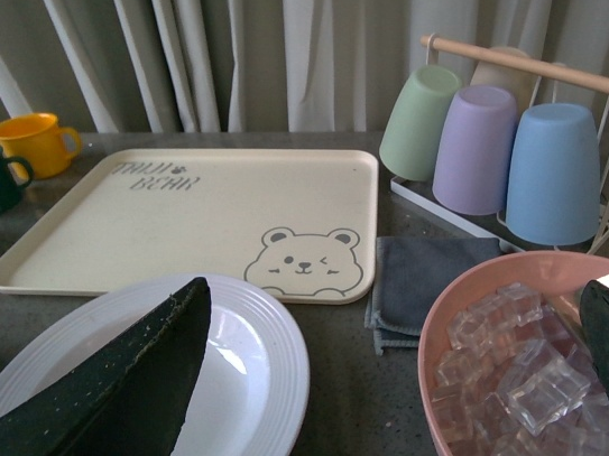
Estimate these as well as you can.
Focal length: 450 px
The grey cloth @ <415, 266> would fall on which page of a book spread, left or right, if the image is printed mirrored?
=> left
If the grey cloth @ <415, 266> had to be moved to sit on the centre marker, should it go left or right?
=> left
